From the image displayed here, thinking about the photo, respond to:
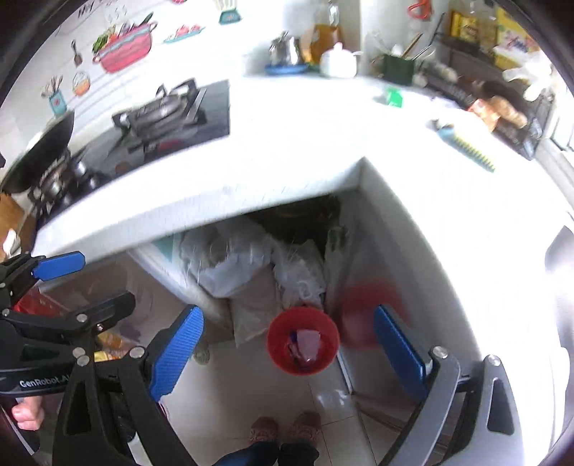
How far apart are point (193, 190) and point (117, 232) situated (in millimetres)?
118

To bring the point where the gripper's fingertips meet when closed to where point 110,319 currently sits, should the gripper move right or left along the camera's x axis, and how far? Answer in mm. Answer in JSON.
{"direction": "left", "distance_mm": 105}

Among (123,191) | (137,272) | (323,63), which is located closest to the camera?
(123,191)

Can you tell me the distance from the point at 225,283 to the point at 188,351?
1.446ft

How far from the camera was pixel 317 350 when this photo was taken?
74.4 centimetres

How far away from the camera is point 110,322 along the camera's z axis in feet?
0.297

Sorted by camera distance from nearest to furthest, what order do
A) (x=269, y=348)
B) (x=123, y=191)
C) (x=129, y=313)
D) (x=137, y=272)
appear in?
(x=129, y=313) → (x=123, y=191) → (x=137, y=272) → (x=269, y=348)

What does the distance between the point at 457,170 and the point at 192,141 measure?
34.3cm

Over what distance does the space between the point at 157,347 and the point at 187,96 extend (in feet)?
1.641

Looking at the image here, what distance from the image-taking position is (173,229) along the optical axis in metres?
0.229

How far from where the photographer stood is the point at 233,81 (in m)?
0.470

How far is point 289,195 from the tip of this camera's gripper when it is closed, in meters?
0.138

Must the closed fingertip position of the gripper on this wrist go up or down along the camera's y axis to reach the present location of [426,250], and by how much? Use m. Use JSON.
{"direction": "up", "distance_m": 0.032}

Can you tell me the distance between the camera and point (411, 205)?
0.163 meters

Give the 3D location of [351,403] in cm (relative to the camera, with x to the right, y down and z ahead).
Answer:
(24.5, 61.6, 65.8)

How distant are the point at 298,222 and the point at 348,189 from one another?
1.129ft

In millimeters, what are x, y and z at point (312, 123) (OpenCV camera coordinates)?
(32, -159, 255)

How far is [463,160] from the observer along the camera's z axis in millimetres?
202

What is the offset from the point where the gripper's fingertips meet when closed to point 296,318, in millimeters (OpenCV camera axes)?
(25, 215, 592)

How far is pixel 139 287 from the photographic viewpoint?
35.5 cm

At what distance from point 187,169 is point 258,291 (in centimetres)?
50.8

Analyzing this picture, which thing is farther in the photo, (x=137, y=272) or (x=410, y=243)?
(x=137, y=272)

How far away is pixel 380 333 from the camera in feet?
0.319

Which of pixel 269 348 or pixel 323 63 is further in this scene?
pixel 269 348

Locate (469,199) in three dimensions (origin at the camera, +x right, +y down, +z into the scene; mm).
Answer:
(184, -46, 163)

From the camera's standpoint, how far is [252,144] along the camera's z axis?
9.23 inches
